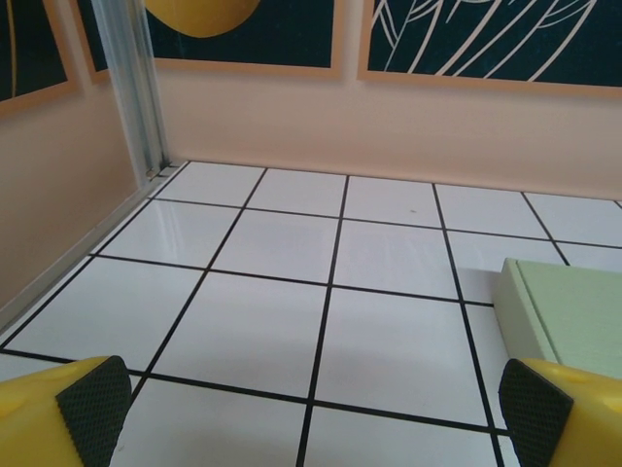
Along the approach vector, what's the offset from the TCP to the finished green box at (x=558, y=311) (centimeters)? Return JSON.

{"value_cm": 11.2}

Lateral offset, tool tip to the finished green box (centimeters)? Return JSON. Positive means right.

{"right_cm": 14.4}

